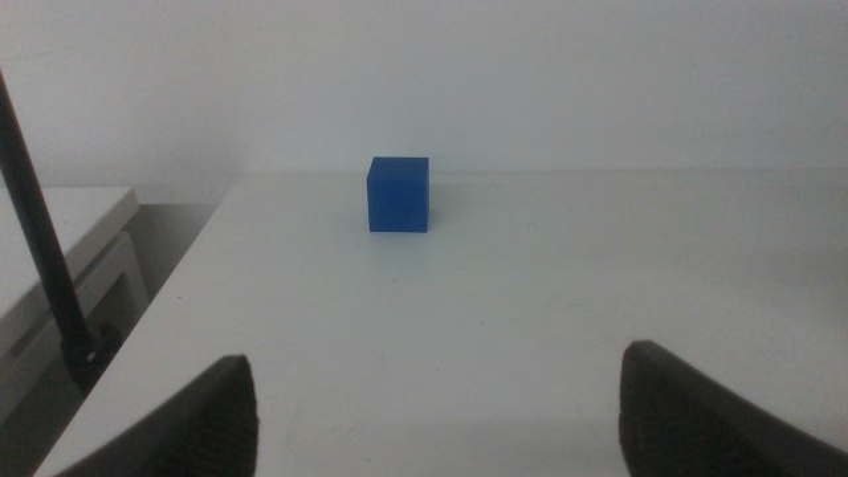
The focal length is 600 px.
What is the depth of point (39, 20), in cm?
57.8
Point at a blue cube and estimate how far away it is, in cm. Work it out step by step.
Location: (399, 195)
Opposite edges: (397, 158), (397, 231)
Span in pixels = 231 - 158 = 73 px
True span ~ 6.6 cm
Distance from the camera = focal length * true span / span in pixels = 600 * 6.6 / 73 = 54.2 cm
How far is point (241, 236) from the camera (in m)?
0.539
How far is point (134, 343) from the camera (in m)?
0.405
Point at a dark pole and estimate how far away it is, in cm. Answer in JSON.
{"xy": [39, 239], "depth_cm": 41.3}
